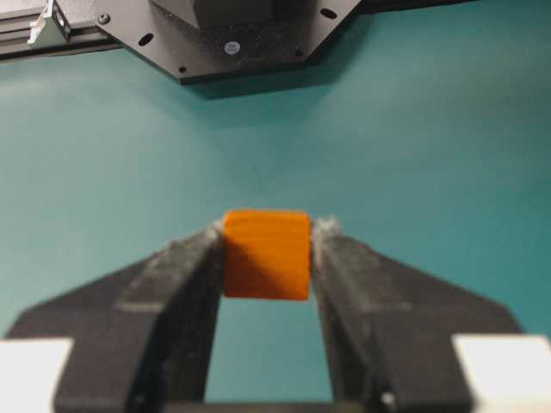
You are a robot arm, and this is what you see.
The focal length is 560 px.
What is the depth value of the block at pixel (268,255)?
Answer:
The block at pixel (268,255) sits about 147 mm away.
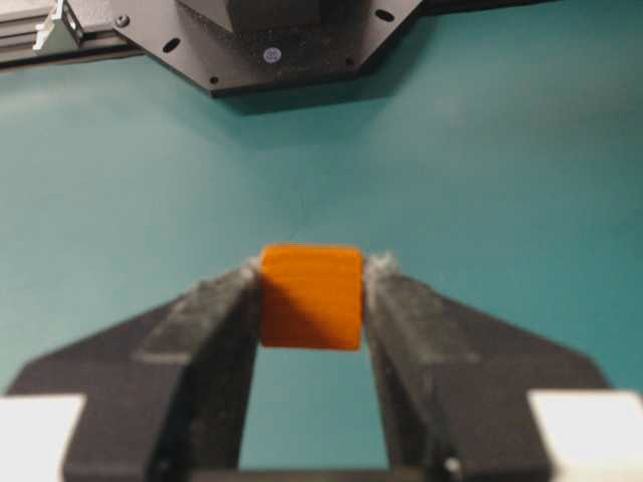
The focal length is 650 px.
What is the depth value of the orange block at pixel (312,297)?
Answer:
The orange block at pixel (312,297) sits about 146 mm away.
